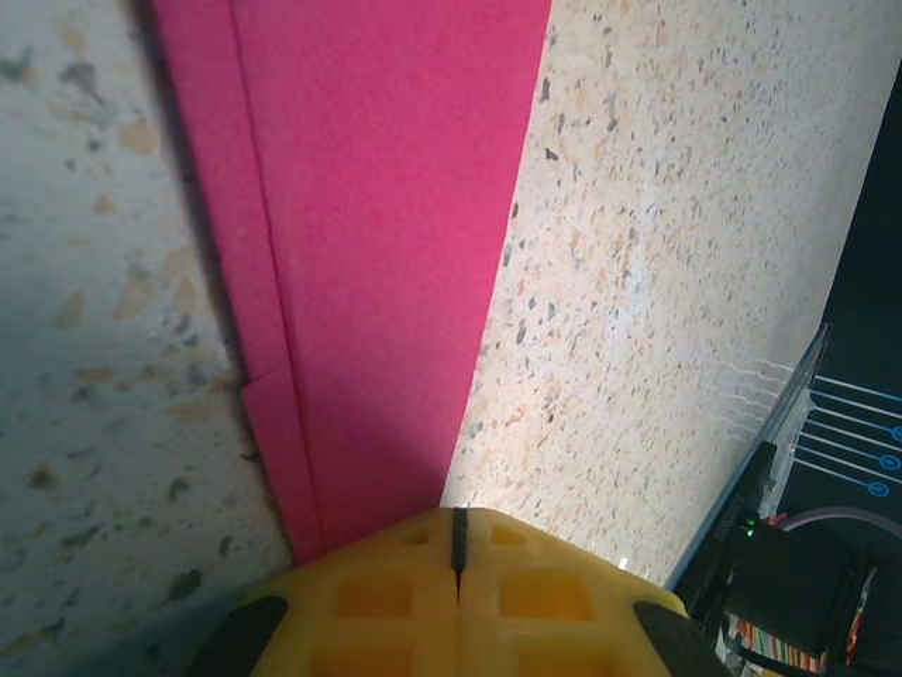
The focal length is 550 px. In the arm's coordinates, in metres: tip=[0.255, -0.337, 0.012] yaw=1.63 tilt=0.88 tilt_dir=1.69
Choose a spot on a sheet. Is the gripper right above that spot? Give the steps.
Sheet: pixel (382, 212)
Going straight down, the gripper lands at: (441, 528)
Error right in the image ≈ -0.011 m
Error up in the image ≈ 0.057 m
Image right, in the arm's axes = (cos(yaw), sin(yaw)) = (cos(1.63), sin(1.63)) = (-0.059, 0.998)
Image up, in the arm's axes = (-sin(yaw), cos(yaw)) = (-0.998, -0.059)
Move = error right * image right + error up * image up = -0.011 * (-0.059, 0.998) + 0.057 * (-0.998, -0.059) = (-0.056, -0.014) m
Goal = tip + move = (0.255, -0.337) + (-0.056, -0.014) = (0.199, -0.351) m
Distance to move = sqrt((-0.056)^2 + (-0.014)^2) = 0.058 m
Lined up (within 0.02 m)? 0.058 >= 0.02, so no
